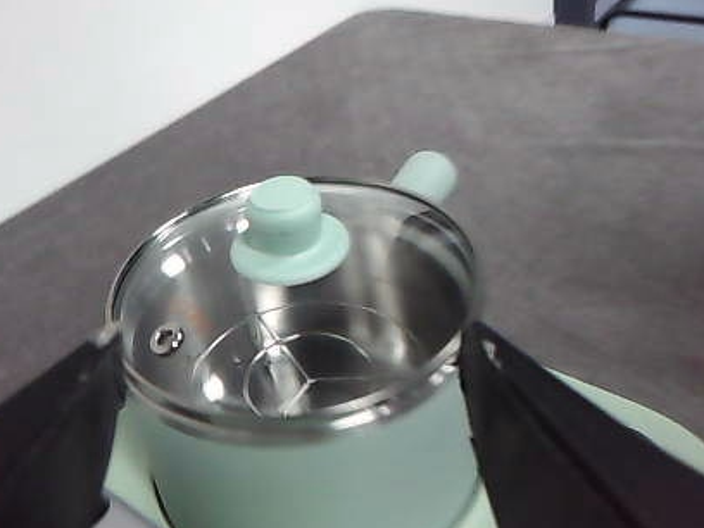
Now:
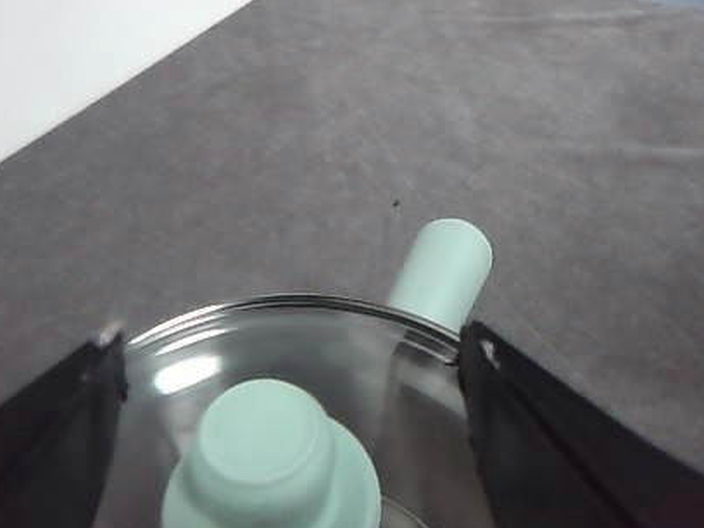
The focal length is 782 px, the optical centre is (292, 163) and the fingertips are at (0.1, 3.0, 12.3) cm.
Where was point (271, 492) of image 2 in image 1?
[287, 214]
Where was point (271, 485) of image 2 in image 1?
[287, 210]
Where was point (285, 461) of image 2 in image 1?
[294, 204]
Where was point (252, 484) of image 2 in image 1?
[277, 209]
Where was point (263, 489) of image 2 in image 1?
[282, 212]
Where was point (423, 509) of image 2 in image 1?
[404, 323]
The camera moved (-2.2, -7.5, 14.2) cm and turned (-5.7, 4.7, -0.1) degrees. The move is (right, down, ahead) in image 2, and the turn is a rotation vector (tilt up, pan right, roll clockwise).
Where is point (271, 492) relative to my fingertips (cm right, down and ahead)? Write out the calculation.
Same point in image 1: (287, 214)
Lens distortion: small
Without the rotation = (287, 214) rotated by (5.7, -4.7, 0.1) degrees = (223, 136)
Disparity in y = 136 - 492 = -356 px
Pixels from centre = 136 - 163 = -27 px
Depth = (focal length * move down - pixels from centre * move ahead) / disparity = (782 * (-7.5) - (-27) * 14.2) / (-356) = (-5865 - (-383.4)) / (-356) = -5481.6 / (-356) = 15.4 cm
Right of the camera = (x - centre x) * depth / focal length = (271 - 292) * 15.4 / 782 = -0.4 cm
Down from the camera = (y - centre y) * depth / focal length = (492 - 163) * 15.4 / 782 = 6.5 cm
From the fingertips = (right, down, depth) - fingertips = (-0.4, 6.5, 15.4) - (0.1, 3.0, 12.3) = (-0.5, 3.5, 3.1) cm
If I closed now, would that point be between the fingertips? no
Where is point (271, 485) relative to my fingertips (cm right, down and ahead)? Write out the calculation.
Same point in image 1: (287, 210)
Lens distortion: small
Without the rotation = (287, 210) rotated by (5.7, -4.7, 0.1) degrees = (223, 132)
Disparity in y = 132 - 485 = -353 px
Pixels from centre = 132 - 163 = -31 px
Depth = (focal length * move down - pixels from centre * move ahead) / disparity = (782 * (-7.5) - (-31) * 14.2) / (-353) = (-5865 - (-440.2)) / (-353) = -5424.8 / (-353) = 15.4 cm
Right of the camera = (x - centre x) * depth / focal length = (271 - 292) * 15.4 / 782 = -0.4 cm
Down from the camera = (y - centre y) * depth / focal length = (485 - 163) * 15.4 / 782 = 6.3 cm
From the fingertips = (right, down, depth) - fingertips = (-0.4, 6.3, 15.4) - (0.1, 3.0, 12.3) = (-0.5, 3.3, 3.1) cm
If I closed now, would that point be between the fingertips? no
